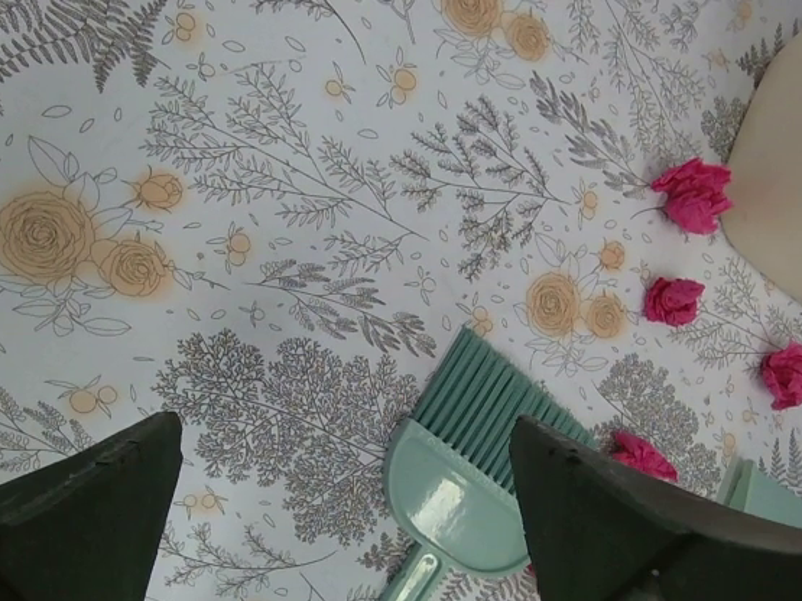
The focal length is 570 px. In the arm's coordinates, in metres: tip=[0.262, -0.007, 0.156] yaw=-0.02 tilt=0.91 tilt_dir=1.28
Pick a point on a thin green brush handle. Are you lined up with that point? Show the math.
Thin green brush handle: pixel (402, 600)
Spot straight below the gripper: (251, 389)
Error right in the image ≈ 0.085 m
Error up in the image ≈ -0.119 m
Image right, in the arm's axes = (cos(yaw), sin(yaw)) = (cos(-0.02), sin(-0.02)) = (1.000, -0.020)
Image up, in the arm's axes = (-sin(yaw), cos(yaw)) = (0.020, 1.000)
Move = error right * image right + error up * image up = 0.085 * (1.000, -0.020) + (-0.119) * (0.020, 1.000) = (0.083, -0.121) m
New position = tip + move = (0.262, -0.007) + (0.083, -0.121) = (0.345, -0.128) m
Length of the move = sqrt(0.083^2 + (-0.121)^2) = 0.147 m
Lined up (within 0.02 m)? 0.147 >= 0.02, so no
